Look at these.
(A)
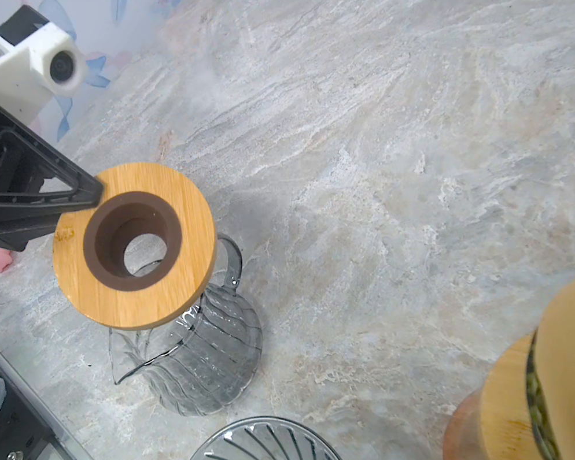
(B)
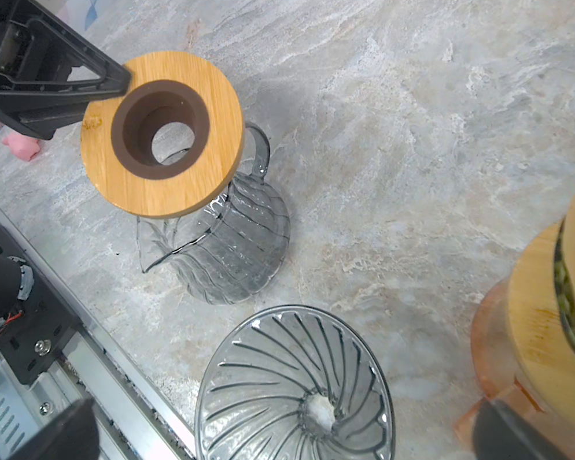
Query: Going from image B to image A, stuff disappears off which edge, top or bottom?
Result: bottom
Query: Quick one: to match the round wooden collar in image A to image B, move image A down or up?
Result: up
